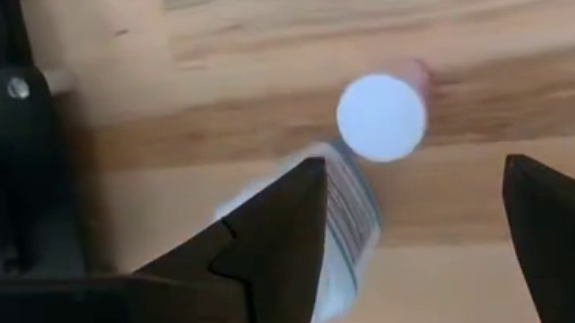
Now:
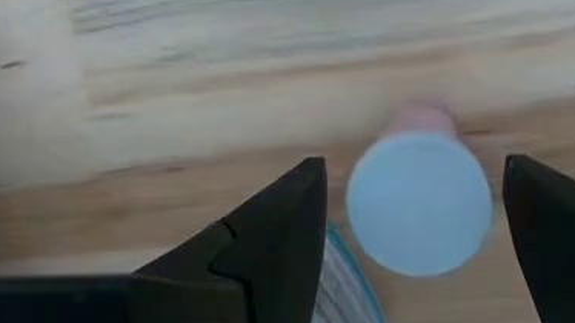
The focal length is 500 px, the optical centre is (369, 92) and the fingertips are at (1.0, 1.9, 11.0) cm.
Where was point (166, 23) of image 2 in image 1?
[228, 3]
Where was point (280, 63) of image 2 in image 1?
[309, 30]
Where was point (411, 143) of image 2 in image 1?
[375, 80]
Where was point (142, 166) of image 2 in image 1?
[212, 105]
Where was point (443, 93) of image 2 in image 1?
[423, 52]
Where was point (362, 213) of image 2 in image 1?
[346, 120]
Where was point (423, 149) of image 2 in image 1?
[383, 84]
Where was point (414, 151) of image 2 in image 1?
[377, 85]
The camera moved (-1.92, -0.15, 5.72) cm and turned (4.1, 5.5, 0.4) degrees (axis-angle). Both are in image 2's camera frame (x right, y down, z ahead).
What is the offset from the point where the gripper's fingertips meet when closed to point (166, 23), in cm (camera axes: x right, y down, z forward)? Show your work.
Match in image 1: (228, 3)
Lens distortion: small
Without the rotation = (228, 3) rotated by (-4.1, -5.5, -0.4) degrees = (176, 38)
Disparity in y = 38 - 23 = 15 px
Pixels from centre = 38 - 92 = -54 px
Depth = (focal length · move down - pixels from centre · move ahead) / disparity = (500 · (-0.15) - (-54) · 5.72) / 15 = (-75 - (-308.88)) / 15 = 233.88 / 15 = 15.6 cm
Right of the camera = (x - centre x) · depth / focal length = (166 - 369) · 15.6 / 500 = -6.3 cm
Down from the camera = (y - centre y) · depth / focal length = (23 - 92) · 15.6 / 500 = -2.2 cm
Offset = (right, down, depth) - fingertips = (-6.3, -2.2, 15.6) - (1.0, 1.9, 11.0) = (-7.3, -4.1, 4.6) cm
Between the fingers? no
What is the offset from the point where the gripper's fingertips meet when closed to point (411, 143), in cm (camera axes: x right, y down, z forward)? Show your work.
Match in image 1: (375, 80)
Lens distortion: small
Without the rotation = (375, 80) rotated by (-4.1, -5.5, -0.4) degrees = (327, 116)
Disparity in x = 327 - 411 = -84 px
Pixels from centre = 327 - 369 = -42 px
Depth = (focal length · move right - pixels from centre · move ahead) / disparity = (500 · (-1.92) - (-42) · 5.72) / (-84) = (-960 - (-240.24)) / (-84) = -719.76 / (-84) = 8.6 cm
Right of the camera = (x - centre x) · depth / focal length = (411 - 369) · 8.6 / 500 = 0.7 cm
Down from the camera = (y - centre y) · depth / focal length = (143 - 92) · 8.6 / 500 = 0.9 cm
Offset = (right, down, depth) - fingertips = (0.7, 0.9, 8.6) - (1.0, 1.9, 11.0) = (-0.3, -1.0, -2.4) cm
Between the fingers? maybe
